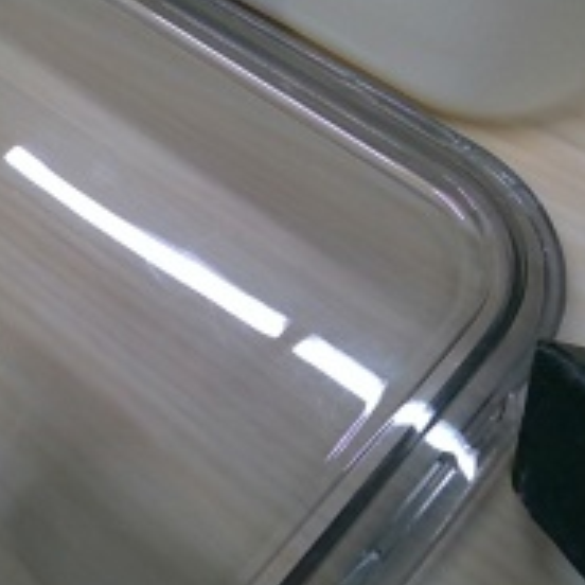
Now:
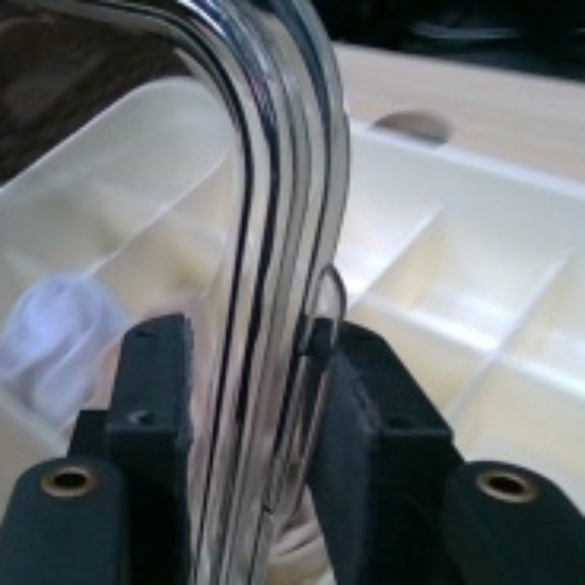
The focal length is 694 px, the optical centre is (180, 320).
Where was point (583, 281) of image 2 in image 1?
out of view
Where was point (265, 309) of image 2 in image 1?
moved
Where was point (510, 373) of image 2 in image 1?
out of view
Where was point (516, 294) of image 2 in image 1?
out of view
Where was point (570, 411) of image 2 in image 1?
out of view
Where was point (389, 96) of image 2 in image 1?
out of view
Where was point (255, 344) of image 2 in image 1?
moved
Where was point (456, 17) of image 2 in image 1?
out of view
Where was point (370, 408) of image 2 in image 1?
on the gripper
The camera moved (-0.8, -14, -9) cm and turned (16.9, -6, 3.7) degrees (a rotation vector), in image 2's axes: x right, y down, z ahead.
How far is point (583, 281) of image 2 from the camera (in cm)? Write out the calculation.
Match in image 1: out of view, so can't triangulate
Depth ≈ 28.2 cm
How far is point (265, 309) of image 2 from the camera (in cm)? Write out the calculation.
Match in image 1: it moved, so can't triangulate
Depth ≈ 8.2 cm
